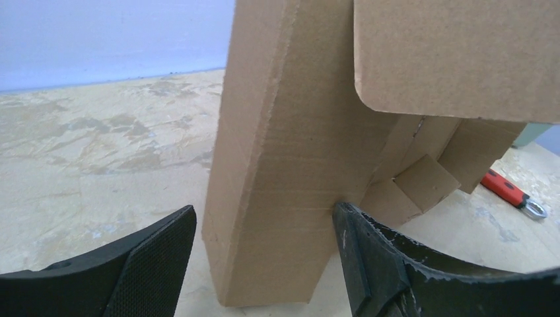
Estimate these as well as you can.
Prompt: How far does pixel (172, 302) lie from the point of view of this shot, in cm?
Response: 10.9 cm.

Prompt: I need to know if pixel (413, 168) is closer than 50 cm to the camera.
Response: Yep.

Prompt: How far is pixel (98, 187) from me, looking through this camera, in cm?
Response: 26.2 cm.

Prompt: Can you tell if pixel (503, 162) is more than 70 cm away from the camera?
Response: Nope.

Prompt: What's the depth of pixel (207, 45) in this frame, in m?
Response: 0.482 m.

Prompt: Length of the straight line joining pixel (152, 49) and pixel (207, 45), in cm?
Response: 9.3 cm.

